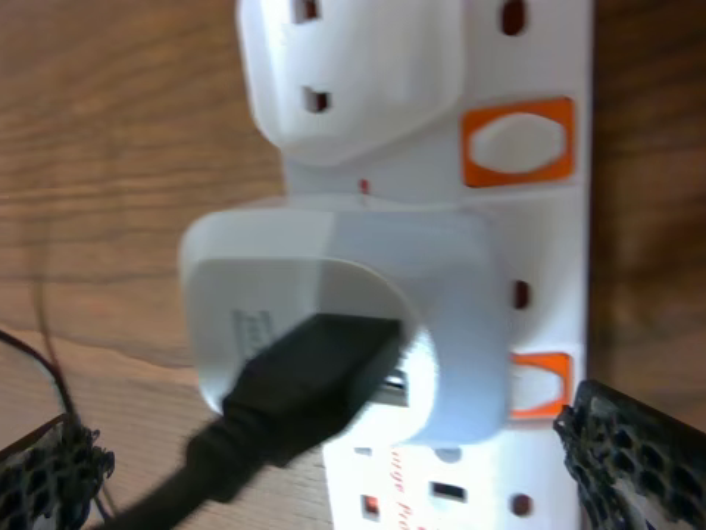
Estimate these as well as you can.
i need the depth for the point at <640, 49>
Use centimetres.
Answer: 10.8 cm.
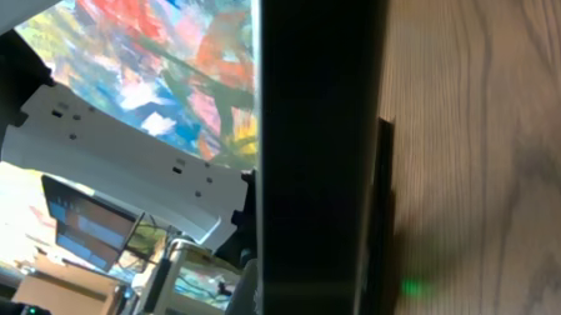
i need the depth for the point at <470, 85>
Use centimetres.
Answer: 41.9 cm.
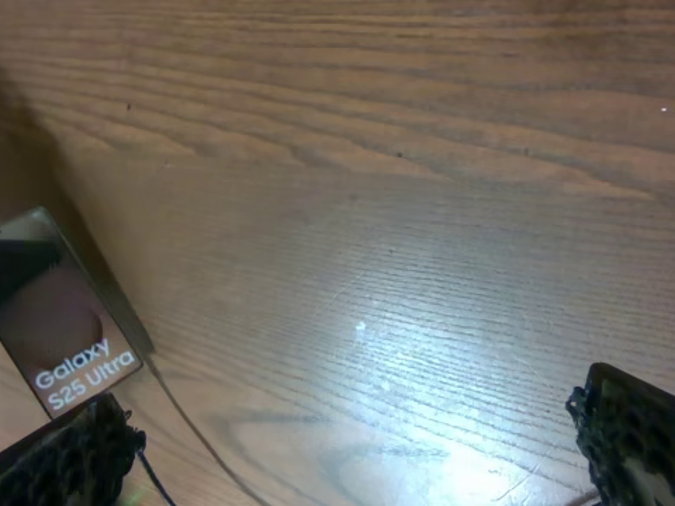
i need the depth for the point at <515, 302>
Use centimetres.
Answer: 27.0 cm.
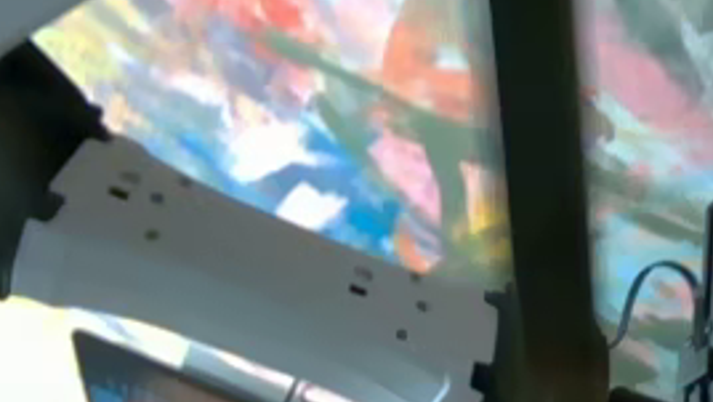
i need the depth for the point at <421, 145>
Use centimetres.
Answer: 119.4 cm.
